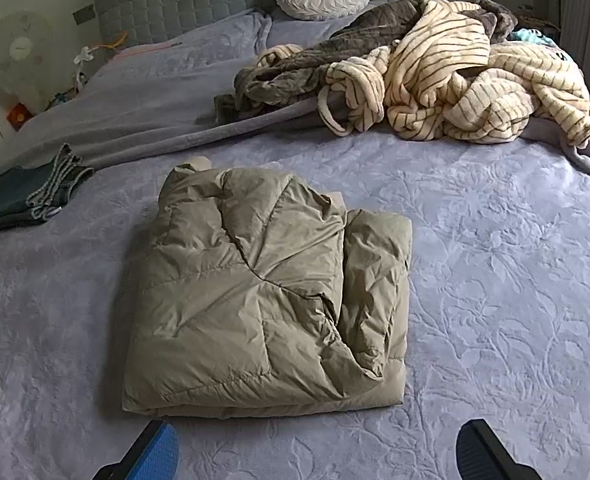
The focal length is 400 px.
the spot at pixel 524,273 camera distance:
43.0 centimeters
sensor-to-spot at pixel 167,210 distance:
45.8 centimeters
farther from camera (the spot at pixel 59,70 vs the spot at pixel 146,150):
the spot at pixel 59,70
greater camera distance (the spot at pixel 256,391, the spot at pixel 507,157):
the spot at pixel 507,157
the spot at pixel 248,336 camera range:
32.1 centimeters
